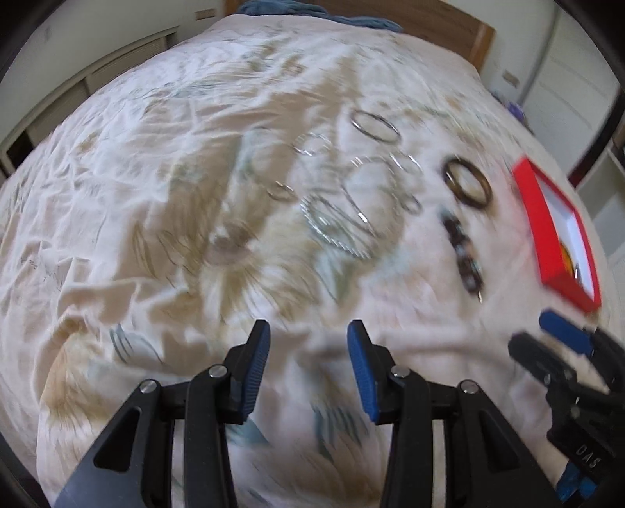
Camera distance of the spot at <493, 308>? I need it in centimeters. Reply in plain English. The range from the camera to the spot at <493, 308> is 16.4 centimeters.
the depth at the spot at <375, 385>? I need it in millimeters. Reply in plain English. The spot at <375, 385> lies at roughly 73 millimeters from the camera.
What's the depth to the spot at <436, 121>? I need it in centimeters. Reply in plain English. The spot at <436, 121> is at a depth of 28.2 centimeters.
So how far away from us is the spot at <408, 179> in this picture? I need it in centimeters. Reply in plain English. The distance between the lens and the spot at <408, 179> is 22.4 centimeters.
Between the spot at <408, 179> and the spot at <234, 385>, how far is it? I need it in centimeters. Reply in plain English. The vector from the spot at <234, 385> to the spot at <408, 179> has a length of 23.7 centimeters.
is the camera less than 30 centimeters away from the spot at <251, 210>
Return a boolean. true
